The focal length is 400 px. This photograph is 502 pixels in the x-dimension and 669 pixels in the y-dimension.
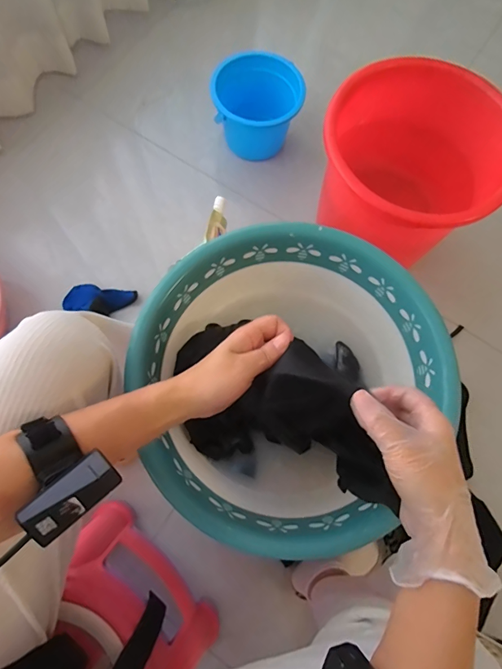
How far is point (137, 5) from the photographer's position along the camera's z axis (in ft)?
3.588

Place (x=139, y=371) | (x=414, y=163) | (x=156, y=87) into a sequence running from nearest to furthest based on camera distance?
(x=139, y=371), (x=414, y=163), (x=156, y=87)

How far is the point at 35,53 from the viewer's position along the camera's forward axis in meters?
0.958

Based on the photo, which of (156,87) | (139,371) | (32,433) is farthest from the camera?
(156,87)

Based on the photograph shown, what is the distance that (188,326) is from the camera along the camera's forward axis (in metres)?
0.532

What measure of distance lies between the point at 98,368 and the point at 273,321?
6.80 inches

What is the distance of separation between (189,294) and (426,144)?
1.931ft

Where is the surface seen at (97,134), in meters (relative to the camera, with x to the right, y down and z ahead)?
(-0.375, -0.489, 0.978)

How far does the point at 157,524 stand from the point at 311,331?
1.566 feet

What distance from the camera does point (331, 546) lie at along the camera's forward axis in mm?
399

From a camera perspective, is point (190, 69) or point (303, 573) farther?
point (190, 69)

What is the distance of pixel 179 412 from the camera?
35.6 cm

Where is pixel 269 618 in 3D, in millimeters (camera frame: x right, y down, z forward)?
(32, 481, 677)

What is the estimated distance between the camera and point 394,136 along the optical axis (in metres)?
0.782

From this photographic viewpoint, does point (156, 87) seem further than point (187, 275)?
Yes

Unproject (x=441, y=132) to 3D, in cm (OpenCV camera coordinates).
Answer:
(36.0, -38.0, 75.3)

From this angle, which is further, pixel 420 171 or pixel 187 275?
pixel 420 171

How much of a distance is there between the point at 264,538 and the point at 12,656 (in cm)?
25.4

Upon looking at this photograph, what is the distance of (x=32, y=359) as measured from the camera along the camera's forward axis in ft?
1.196

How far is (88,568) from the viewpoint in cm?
54.3

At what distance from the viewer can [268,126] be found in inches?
34.68

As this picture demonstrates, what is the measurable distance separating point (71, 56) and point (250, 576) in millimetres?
1286

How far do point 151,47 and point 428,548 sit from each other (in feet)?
4.527
